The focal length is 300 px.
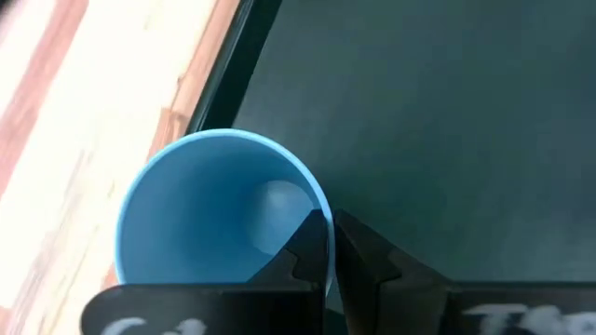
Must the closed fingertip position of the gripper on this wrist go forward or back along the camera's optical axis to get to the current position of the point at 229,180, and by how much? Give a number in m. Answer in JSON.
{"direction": "forward", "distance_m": 0.037}

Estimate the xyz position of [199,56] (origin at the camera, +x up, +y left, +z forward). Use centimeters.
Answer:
(8.8, 7.7, 23.0)

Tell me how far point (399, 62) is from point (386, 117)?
4.2 centimetres

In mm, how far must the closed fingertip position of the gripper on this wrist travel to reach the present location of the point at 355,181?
111

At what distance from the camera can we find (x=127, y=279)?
0.096 m

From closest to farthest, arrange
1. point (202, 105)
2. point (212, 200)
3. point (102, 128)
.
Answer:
point (212, 200) < point (202, 105) < point (102, 128)

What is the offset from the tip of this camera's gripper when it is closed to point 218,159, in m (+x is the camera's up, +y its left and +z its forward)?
(0.024, 0.044, 0.013)

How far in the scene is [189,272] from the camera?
12.3 cm

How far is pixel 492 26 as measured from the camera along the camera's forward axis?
22.0 cm

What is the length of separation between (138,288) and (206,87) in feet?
0.625

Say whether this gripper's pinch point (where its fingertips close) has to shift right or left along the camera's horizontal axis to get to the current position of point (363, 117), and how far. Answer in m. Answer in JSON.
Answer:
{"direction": "right", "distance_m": 0.036}

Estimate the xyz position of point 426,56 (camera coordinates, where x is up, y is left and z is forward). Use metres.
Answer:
(0.084, -0.092, 0.221)

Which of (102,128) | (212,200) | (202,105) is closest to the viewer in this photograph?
(212,200)

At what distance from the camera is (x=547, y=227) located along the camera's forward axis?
0.683 ft

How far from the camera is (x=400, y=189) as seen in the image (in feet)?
0.703

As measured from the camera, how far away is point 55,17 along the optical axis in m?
0.239

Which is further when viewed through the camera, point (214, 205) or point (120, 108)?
point (120, 108)

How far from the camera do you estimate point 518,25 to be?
21.9 cm

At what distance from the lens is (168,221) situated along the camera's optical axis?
0.120 m

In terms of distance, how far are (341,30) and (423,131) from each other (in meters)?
0.097

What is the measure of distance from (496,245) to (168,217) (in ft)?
0.696

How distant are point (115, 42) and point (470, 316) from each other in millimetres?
285

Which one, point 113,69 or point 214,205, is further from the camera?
point 113,69

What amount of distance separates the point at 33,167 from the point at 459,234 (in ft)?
1.060

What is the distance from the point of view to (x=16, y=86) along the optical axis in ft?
0.779

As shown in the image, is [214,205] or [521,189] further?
[521,189]

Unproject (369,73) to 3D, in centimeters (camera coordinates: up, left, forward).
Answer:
(7.1, -5.0, 22.2)
